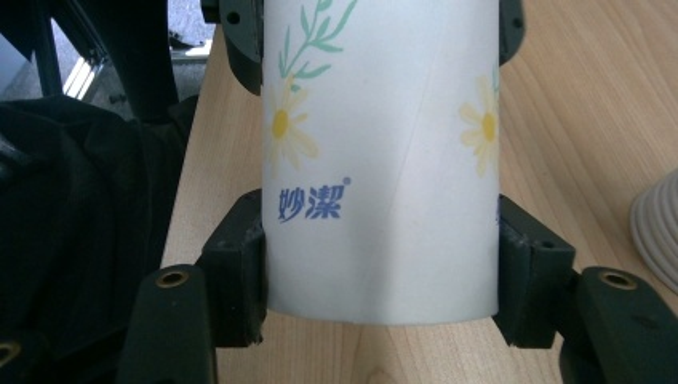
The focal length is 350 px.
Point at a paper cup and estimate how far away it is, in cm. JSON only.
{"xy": [379, 95], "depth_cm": 6.6}
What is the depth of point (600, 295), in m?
0.061
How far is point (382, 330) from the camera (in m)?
0.150
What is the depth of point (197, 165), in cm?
20.0
